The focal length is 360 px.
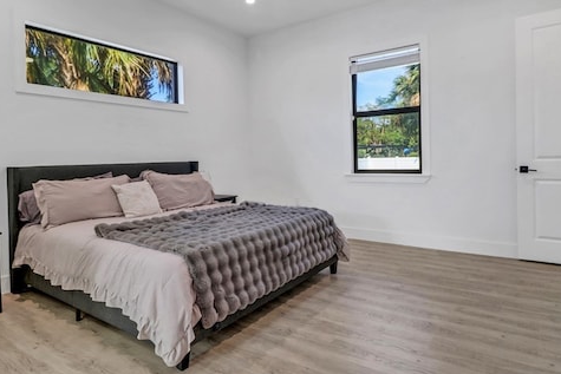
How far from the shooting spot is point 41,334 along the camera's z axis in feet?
7.27

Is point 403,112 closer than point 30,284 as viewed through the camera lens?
No

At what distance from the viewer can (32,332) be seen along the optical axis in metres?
2.25

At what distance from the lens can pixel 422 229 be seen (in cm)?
421

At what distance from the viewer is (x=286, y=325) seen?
2.33 metres

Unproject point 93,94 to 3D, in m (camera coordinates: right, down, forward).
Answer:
(-1.90, -0.94, 3.54)

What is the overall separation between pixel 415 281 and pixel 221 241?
1.84 m

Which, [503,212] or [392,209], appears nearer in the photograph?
[503,212]

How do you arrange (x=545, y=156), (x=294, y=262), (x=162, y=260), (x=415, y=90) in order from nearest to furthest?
(x=162, y=260)
(x=294, y=262)
(x=545, y=156)
(x=415, y=90)

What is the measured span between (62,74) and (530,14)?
4588 millimetres

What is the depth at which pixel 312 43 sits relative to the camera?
4879 millimetres

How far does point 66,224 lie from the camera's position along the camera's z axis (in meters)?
2.76

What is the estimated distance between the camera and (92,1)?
3.51 m

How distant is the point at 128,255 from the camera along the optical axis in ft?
6.68

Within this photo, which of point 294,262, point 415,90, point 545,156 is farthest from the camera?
point 415,90

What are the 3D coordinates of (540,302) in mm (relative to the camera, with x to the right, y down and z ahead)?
(1849, 821, 2612)

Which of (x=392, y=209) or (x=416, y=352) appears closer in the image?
(x=416, y=352)

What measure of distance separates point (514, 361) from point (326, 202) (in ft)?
10.4

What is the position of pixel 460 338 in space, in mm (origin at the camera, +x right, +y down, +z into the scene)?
(1047, 881, 2138)

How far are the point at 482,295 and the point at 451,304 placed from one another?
0.35 meters

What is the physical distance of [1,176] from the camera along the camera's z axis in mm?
2918

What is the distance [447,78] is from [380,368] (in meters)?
3.28

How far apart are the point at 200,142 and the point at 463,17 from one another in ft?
11.2
